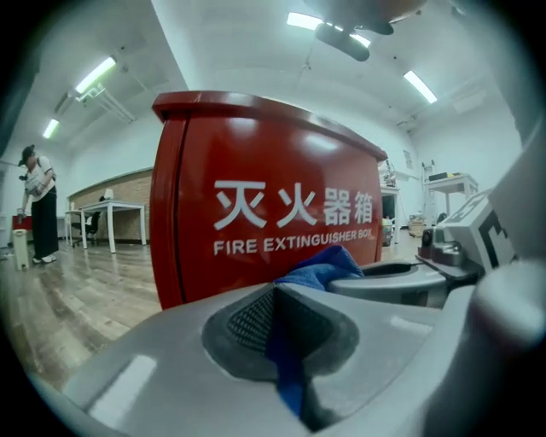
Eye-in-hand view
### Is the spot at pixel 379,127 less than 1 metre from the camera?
no

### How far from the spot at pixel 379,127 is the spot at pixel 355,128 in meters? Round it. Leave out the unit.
0.9

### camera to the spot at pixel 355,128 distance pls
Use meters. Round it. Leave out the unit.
2.1

